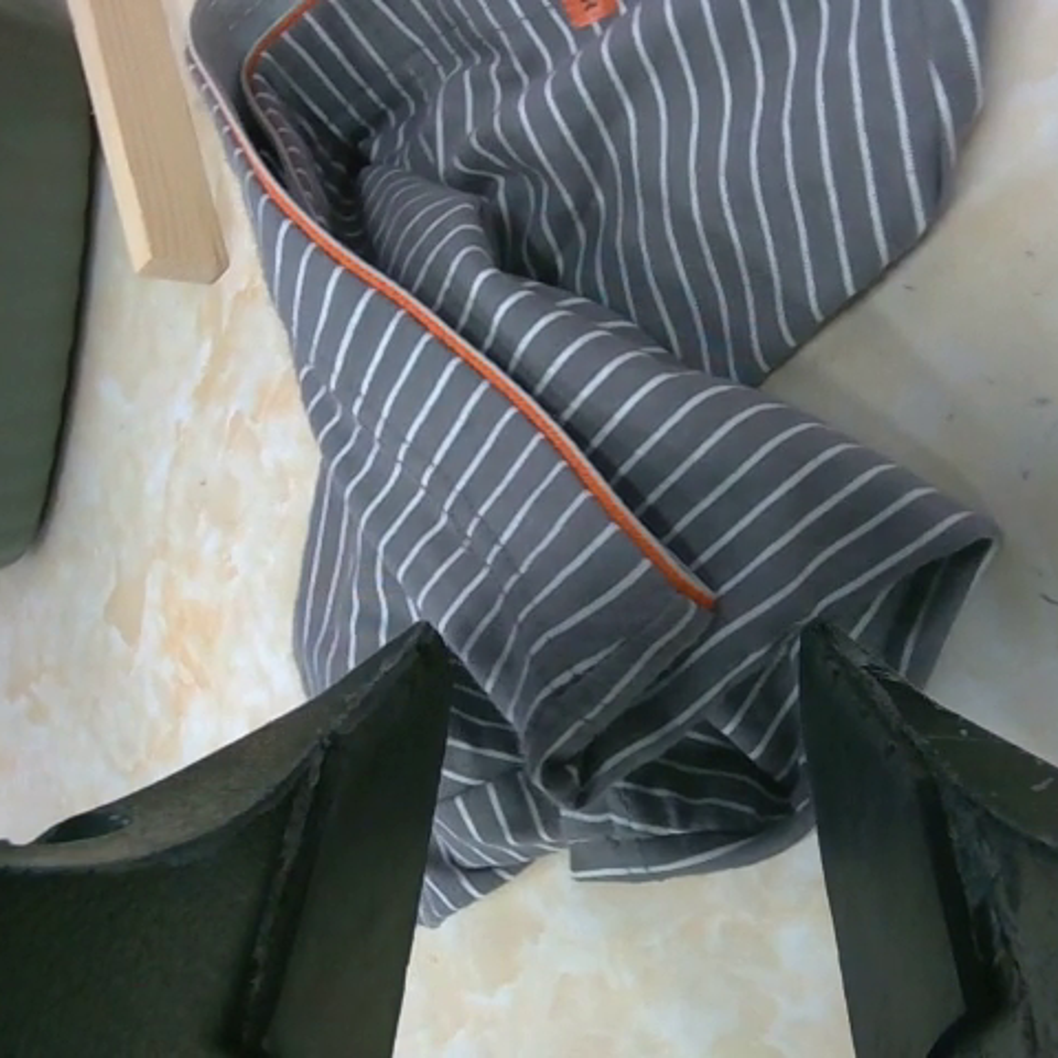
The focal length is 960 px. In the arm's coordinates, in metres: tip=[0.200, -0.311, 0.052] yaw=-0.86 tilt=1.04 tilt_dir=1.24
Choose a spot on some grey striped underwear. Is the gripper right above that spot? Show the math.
Grey striped underwear: at (583, 192)
Going straight down, the gripper lands at: (621, 652)
Error right in the picture ≈ -0.022 m
Error up in the picture ≈ 0.080 m
Picture right, in the arm's axes = (cos(yaw), sin(yaw)) = (cos(-0.86), sin(-0.86)) = (0.652, -0.758)
Picture up, in the arm's axes = (-sin(yaw), cos(yaw)) = (0.758, 0.652)
Move = error right × picture right + error up × picture up = -0.022 × (0.652, -0.758) + 0.080 × (0.758, 0.652) = (0.046, 0.069) m
New position = tip + move = (0.200, -0.311) + (0.046, 0.069) = (0.246, -0.242) m
Distance to move = √(0.046² + 0.069²) = 0.083 m
Lined up (within 0.02 m)? 0.083 ≥ 0.02, so no
